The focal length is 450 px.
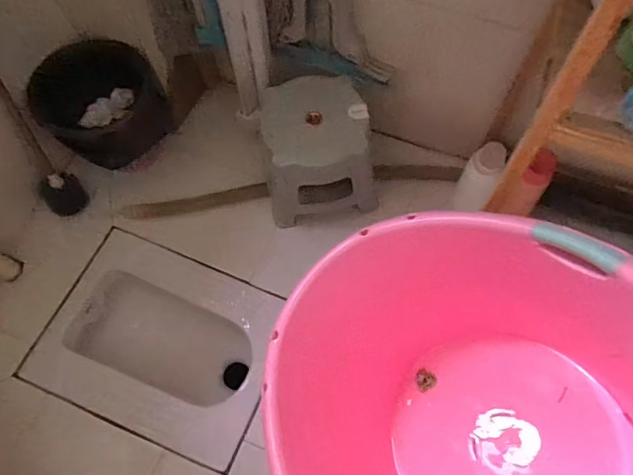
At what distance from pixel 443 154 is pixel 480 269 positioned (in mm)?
447

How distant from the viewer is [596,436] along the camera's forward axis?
79.5 centimetres

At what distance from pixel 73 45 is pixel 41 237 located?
18.18 inches

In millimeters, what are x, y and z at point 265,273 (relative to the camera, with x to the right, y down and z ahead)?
(-131, 93, 1173)

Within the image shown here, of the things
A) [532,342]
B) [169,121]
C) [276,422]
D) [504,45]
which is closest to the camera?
[276,422]

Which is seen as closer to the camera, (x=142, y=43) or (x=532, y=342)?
(x=532, y=342)

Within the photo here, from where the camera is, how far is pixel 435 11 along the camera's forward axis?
1.09 metres

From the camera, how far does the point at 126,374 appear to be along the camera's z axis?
111.3 cm

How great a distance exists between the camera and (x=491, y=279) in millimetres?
906

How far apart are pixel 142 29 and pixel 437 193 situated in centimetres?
81.7

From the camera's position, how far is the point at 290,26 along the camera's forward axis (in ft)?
3.29

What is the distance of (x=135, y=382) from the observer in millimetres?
1105

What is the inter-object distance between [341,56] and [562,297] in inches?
27.33

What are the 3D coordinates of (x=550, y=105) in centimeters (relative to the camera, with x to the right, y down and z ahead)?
(28.4, -16.0, 53.8)

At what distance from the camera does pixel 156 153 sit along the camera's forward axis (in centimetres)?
124.6

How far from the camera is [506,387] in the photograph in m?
0.91

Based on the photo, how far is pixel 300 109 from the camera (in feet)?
3.77

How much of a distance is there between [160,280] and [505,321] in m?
0.84

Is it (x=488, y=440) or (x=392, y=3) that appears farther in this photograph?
(x=392, y=3)

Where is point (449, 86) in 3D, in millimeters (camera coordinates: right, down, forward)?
(342, -386, 1151)

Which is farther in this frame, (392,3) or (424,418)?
(392,3)

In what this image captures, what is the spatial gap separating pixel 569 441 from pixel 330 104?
0.88 meters

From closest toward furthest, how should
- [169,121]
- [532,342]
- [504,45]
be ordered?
[532,342], [504,45], [169,121]
